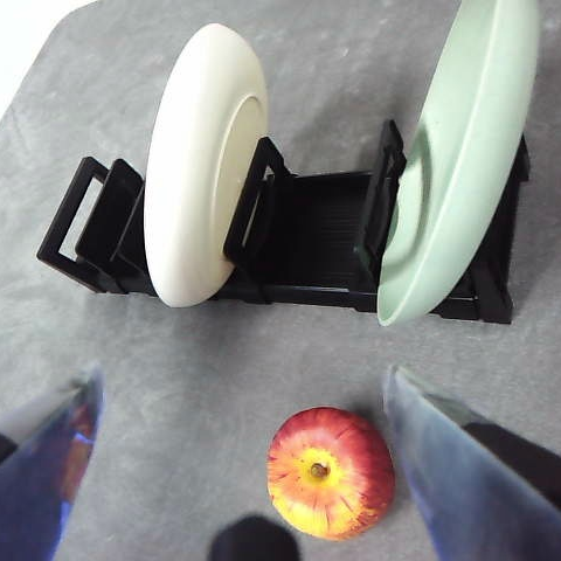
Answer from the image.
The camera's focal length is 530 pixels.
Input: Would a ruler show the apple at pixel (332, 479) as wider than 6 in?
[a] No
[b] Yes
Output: a
